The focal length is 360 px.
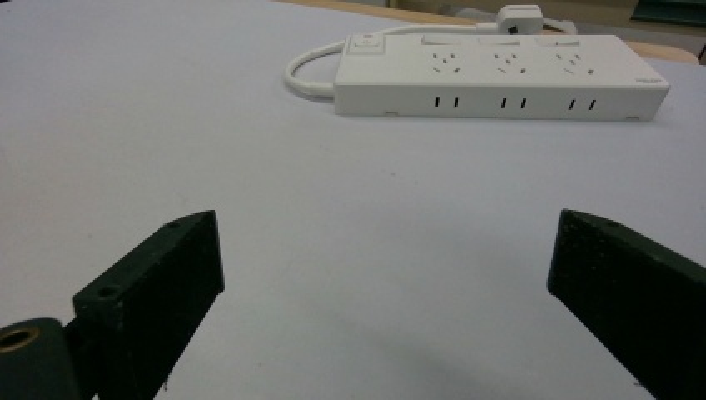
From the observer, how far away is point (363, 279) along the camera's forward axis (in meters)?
0.160

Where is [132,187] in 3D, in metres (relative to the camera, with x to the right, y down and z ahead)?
(-0.128, -0.007, 0.210)

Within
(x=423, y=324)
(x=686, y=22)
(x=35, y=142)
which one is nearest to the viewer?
(x=423, y=324)

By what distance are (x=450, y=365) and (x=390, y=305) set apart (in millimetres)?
32

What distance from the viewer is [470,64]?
255 millimetres

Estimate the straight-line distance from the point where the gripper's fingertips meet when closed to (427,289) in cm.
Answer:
5.8

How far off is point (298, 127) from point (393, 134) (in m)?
0.065

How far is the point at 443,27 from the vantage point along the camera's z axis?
320mm

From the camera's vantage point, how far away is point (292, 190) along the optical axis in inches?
7.97

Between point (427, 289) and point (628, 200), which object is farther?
point (628, 200)

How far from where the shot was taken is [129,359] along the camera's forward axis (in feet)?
0.197

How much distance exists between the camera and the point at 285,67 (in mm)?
302

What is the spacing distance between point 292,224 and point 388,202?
0.052m

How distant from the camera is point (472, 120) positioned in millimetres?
247

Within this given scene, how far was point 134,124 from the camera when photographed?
26.0 centimetres

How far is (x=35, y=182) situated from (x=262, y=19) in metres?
0.292

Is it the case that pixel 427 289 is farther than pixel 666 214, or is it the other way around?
pixel 666 214

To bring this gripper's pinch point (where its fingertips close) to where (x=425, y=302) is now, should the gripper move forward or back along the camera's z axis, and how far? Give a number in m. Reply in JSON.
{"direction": "forward", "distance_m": 0.038}

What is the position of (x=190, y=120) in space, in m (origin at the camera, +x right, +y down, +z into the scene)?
(-0.117, -0.057, 0.261)

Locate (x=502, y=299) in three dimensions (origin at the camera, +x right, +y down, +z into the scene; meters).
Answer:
(0.062, 0.041, 0.150)

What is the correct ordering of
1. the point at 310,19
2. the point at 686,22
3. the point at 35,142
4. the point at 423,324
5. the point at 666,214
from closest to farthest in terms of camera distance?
the point at 423,324, the point at 666,214, the point at 35,142, the point at 310,19, the point at 686,22

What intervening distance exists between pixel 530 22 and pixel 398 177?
20.4 cm

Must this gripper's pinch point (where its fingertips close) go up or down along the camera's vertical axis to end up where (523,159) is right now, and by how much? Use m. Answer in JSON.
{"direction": "up", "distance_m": 0.031}

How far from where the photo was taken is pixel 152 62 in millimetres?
337

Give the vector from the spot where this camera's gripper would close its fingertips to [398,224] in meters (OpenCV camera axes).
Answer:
(0.014, 0.006, 0.070)

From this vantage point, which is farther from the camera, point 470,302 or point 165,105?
point 165,105

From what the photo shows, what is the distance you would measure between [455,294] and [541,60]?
0.638 ft
